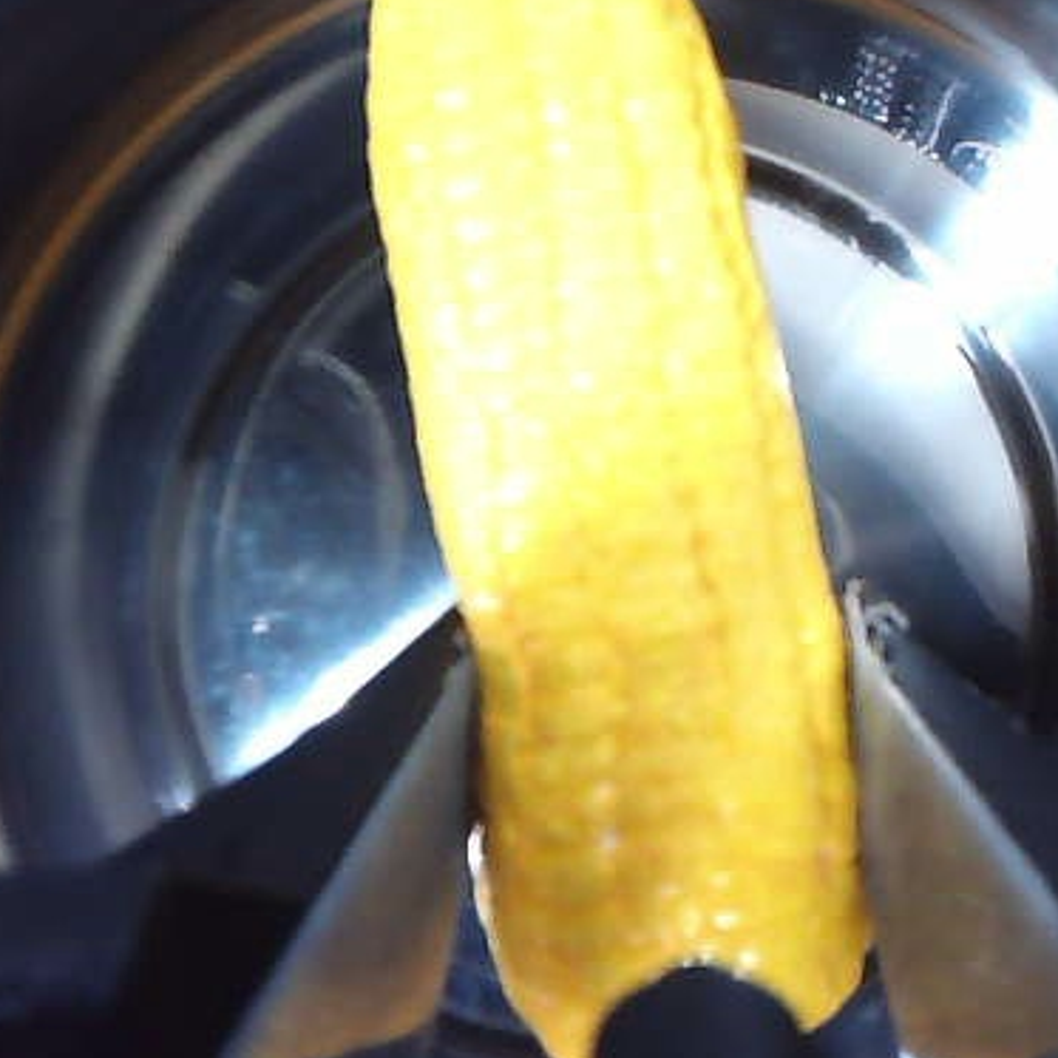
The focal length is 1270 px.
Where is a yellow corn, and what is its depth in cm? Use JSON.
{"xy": [614, 463], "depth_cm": 11.0}
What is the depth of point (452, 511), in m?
0.113
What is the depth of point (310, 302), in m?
0.205
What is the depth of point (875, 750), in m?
0.111
